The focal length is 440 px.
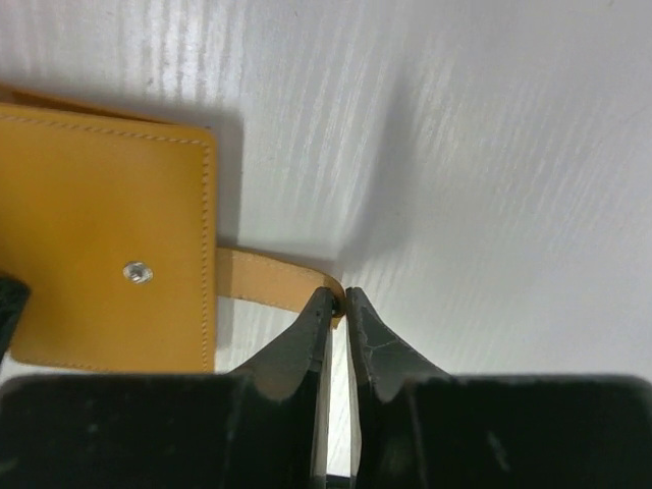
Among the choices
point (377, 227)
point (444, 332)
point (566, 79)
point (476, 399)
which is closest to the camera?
point (476, 399)

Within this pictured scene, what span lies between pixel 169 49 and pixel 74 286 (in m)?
0.087

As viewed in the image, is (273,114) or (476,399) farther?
(273,114)

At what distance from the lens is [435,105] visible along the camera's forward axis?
13.0cm

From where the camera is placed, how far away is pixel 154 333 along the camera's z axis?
0.163 m

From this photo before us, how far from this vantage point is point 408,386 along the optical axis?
0.033 m

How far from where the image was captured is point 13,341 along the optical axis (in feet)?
0.555

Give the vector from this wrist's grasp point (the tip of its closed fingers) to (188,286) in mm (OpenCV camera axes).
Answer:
(-51, -3, 3)

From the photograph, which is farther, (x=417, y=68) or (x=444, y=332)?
(x=444, y=332)

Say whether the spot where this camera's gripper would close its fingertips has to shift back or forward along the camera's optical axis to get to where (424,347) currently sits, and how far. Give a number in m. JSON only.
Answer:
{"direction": "forward", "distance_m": 0.026}

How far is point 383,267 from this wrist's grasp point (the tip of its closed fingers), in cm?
2.1

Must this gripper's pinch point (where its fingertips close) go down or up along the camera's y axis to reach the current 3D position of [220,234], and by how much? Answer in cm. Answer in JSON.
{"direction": "up", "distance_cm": 2.1}

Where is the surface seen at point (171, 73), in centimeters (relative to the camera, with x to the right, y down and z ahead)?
(-4.5, -5.0, 12.9)

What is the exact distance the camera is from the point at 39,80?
0.434 feet

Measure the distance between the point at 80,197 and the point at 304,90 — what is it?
7.6 centimetres

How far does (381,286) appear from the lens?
162 mm

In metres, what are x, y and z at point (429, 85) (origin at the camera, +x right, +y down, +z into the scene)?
(0.030, -0.047, 0.127)

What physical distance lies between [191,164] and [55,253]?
59 millimetres

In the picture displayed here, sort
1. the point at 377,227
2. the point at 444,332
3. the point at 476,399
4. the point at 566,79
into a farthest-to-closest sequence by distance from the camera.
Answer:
1. the point at 444,332
2. the point at 377,227
3. the point at 566,79
4. the point at 476,399

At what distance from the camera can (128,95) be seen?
133 mm

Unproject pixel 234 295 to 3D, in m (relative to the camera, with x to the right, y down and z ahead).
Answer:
(-0.033, 0.019, 0.164)

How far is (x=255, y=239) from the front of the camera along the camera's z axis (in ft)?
0.508

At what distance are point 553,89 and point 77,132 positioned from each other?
0.138m

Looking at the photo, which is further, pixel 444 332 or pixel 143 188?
pixel 444 332

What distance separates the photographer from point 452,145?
0.136 m

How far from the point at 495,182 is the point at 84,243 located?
5.35 inches
